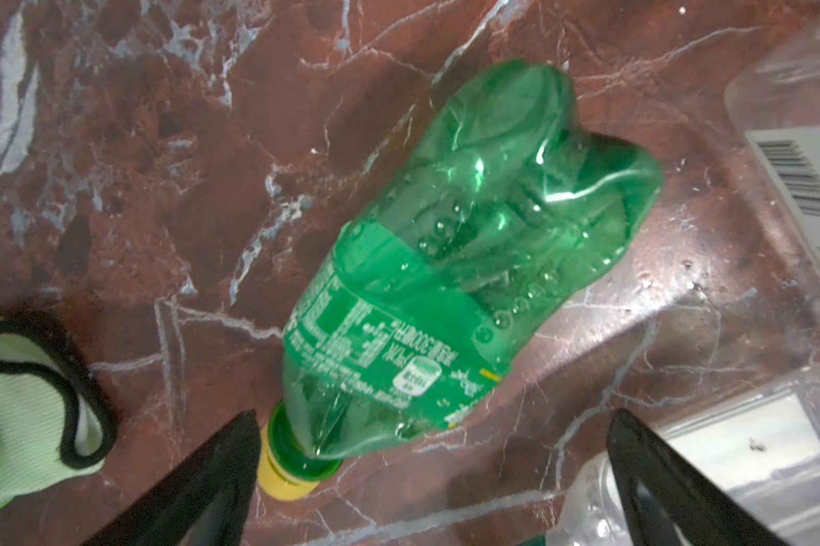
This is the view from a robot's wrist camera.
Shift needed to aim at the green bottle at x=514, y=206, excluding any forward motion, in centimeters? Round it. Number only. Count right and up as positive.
(2, 5)
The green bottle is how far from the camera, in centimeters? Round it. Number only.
8
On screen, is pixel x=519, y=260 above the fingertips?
yes
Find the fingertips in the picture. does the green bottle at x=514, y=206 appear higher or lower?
higher
